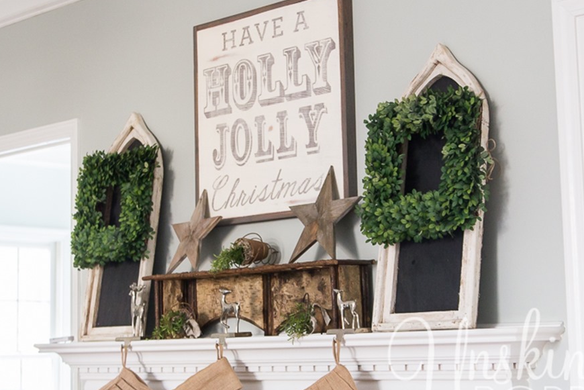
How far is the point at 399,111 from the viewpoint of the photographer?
213cm

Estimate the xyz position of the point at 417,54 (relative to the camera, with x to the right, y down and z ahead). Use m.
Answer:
(0.32, -0.36, 2.24)

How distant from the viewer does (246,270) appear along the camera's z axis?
2.36m

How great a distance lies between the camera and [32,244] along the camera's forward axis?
21.0 ft

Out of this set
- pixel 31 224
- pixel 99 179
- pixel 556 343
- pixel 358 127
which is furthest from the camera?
pixel 31 224

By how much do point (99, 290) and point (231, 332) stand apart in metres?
0.58

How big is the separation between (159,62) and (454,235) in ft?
4.08

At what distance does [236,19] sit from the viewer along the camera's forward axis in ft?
8.59

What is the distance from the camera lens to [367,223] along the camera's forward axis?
213 cm

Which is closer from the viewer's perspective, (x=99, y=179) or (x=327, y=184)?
(x=327, y=184)

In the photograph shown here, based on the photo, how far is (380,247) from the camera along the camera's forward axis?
2158mm

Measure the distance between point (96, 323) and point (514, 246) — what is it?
4.57 ft

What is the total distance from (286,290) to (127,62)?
3.49ft

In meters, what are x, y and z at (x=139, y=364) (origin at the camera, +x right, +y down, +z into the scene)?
(-0.45, 0.50, 2.58)

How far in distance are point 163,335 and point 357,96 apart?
34.0 inches

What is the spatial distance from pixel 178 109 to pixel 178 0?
1.18 ft

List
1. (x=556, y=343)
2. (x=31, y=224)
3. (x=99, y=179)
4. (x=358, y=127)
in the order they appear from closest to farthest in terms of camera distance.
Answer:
(x=556, y=343) → (x=358, y=127) → (x=99, y=179) → (x=31, y=224)

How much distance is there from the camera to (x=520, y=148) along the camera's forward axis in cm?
205

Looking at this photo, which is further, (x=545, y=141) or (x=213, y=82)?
(x=213, y=82)

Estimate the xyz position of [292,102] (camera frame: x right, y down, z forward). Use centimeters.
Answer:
(0, -26, 246)

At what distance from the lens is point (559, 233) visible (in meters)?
1.97

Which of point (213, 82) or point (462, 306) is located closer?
point (462, 306)

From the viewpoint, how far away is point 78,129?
3.04 meters
